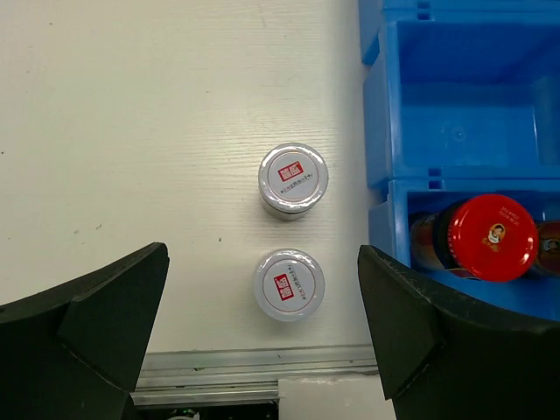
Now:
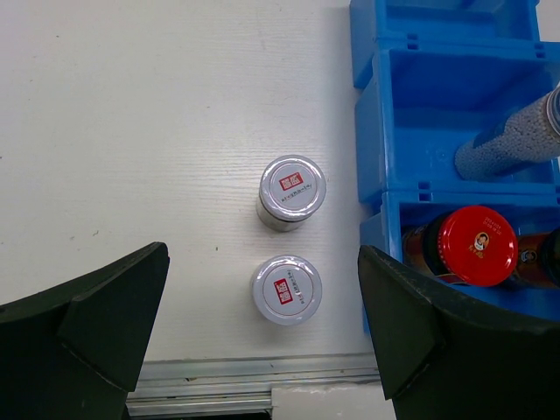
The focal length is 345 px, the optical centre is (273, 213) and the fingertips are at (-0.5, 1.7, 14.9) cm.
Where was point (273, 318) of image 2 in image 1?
[274, 315]
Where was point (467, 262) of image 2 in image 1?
[480, 256]
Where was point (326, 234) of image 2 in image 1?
[333, 223]
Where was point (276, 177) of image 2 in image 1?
[275, 168]
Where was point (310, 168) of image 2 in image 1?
[310, 156]
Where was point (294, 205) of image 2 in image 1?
[294, 196]
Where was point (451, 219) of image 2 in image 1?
[462, 209]
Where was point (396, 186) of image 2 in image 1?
[404, 174]
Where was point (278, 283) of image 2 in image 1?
[278, 278]
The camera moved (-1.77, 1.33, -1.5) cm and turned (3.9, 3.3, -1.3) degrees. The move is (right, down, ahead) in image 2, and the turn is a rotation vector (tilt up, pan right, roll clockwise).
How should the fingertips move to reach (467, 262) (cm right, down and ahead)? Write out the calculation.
Same point in image 1: (480, 256)
Lens distortion: small
Corrected for the turn = (480, 256) rotated by (-3.9, -3.3, 1.3) degrees = (455, 283)
Disparity in y = 283 - 262 = 21 px
Pixels from centre = 283 - 213 = 70 px
Depth = (focal length · move down - pixels from centre · move ahead) / disparity = (345 · 1.33 - 70 · (-1.5)) / 21 = (458.85 - (-105)) / 21 = 563.85 / 21 = 26.9 cm
Right of the camera ≈ 15.3 cm
Down from the camera ≈ 3.9 cm
Offset = (right, down, depth) - fingertips = (15.3, 3.9, 26.9) - (-0.5, 1.7, 14.9) = (15.8, 2.2, 12.0) cm
Is that point where the fingertips would close? no
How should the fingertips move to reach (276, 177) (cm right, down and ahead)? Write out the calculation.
Same point in image 1: (275, 168)
Lens distortion: small
Corrected for the turn = (275, 168) rotated by (-3.9, -3.3, 1.3) degrees = (256, 192)
Disparity in x = 256 - 276 = -20 px
Pixels from centre = 256 - 273 = -17 px
Depth = (focal length · move right - pixels from centre · move ahead) / disparity = (345 · (-1.77) - (-17) · (-1.5)) / (-20) = (-610.65 - 25.5) / (-20) = -636.15 / (-20) = 31.8 cm
Right of the camera = (x - centre x) · depth / focal length = (276 - 273) · 31.8 / 345 = 0.3 cm
Down from the camera = (y - centre y) · depth / focal length = (177 - 213) · 31.8 / 345 = -3.3 cm
Offset = (right, down, depth) - fingertips = (0.3, -3.3, 31.8) - (-0.5, 1.7, 14.9) = (0.8, -5.0, 16.9) cm
Is that point where the fingertips would close? no
